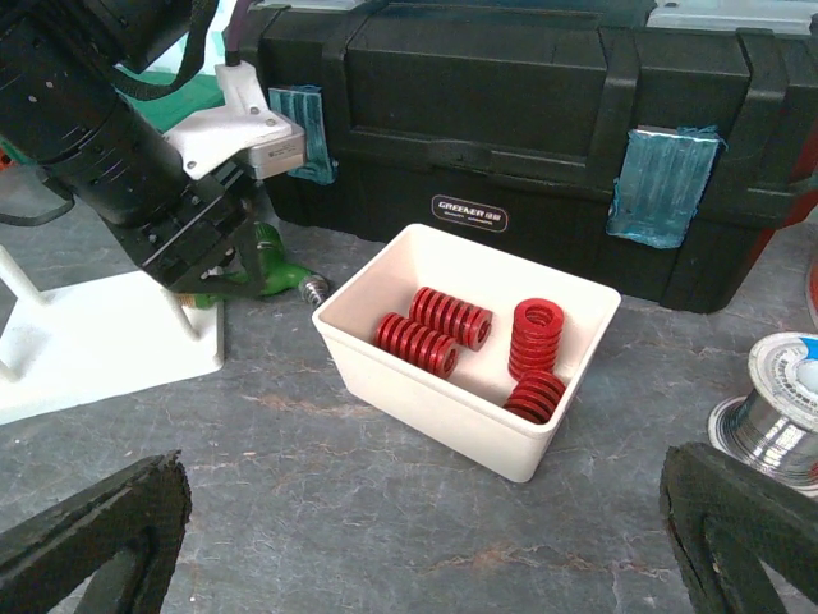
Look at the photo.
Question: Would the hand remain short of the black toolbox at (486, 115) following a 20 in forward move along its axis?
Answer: no

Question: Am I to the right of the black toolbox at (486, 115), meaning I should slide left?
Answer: no

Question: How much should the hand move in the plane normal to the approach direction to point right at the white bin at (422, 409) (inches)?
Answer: 0.2 in right and 4.1 in down

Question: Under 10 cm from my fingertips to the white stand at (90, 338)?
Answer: no

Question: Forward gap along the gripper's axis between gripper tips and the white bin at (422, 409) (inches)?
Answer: approximately 5.9 in

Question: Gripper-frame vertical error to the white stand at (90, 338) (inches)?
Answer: 4.4 in down

